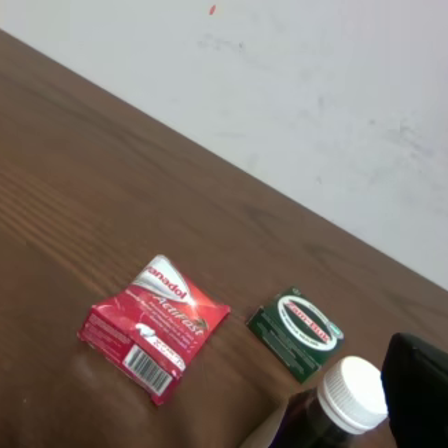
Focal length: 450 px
is the white cap at pixel [348, 390] right of my fingertips? Answer yes or no. -> yes
If the camera-carrying gripper advances 0.04 m, do the fingertips travel past the point even with the white cap at pixel [348, 390]? Answer yes or no. -> no
How do I get the bottle at pixel [327, 414] to the location of the white cap at pixel [348, 390]? Answer in camera directions: left/right, up/down, forward/back. Report lengths in m. -> right 0.008, then up 0.013, then back 0.005
